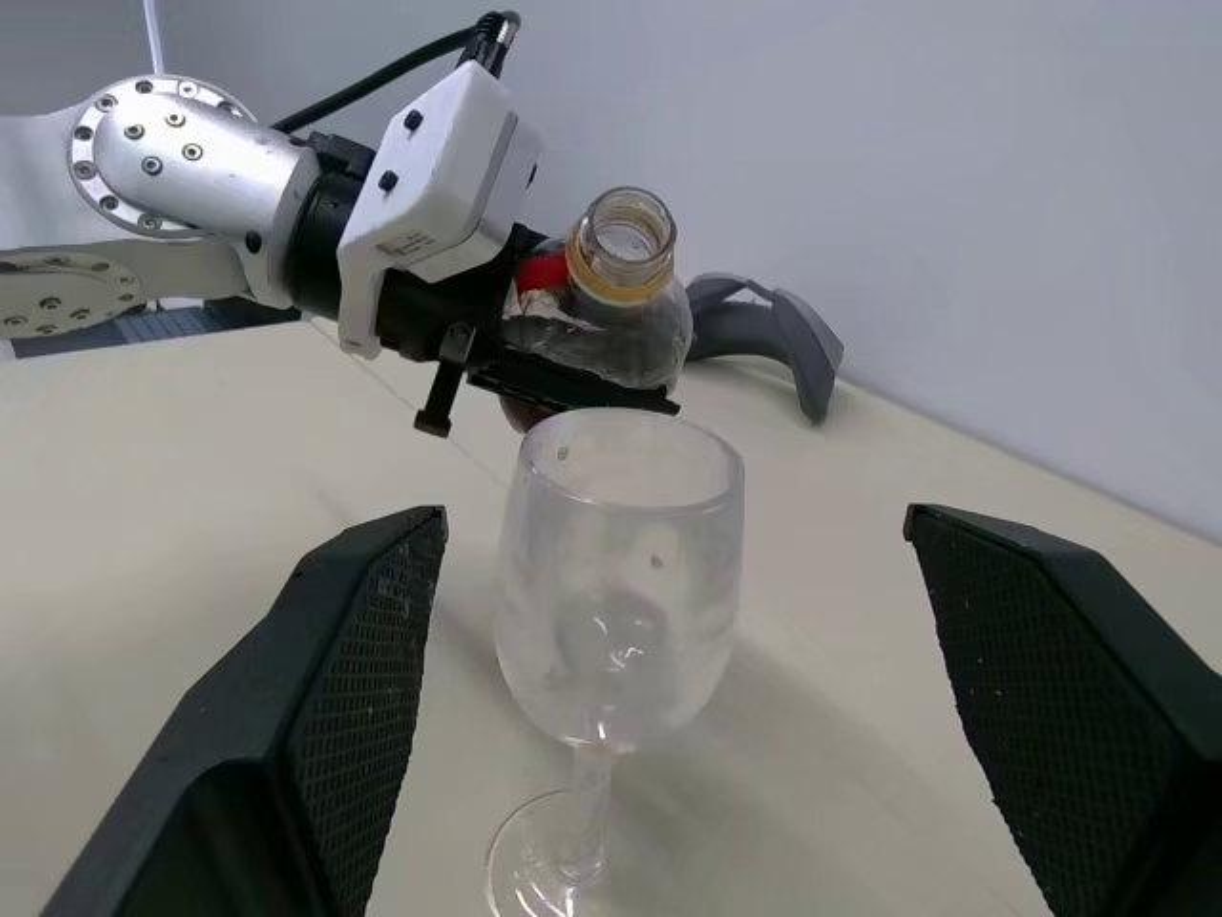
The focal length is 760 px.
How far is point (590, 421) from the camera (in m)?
0.189
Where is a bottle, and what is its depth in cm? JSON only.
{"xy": [600, 304], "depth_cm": 23.4}
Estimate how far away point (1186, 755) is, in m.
0.056
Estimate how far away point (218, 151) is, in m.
0.231
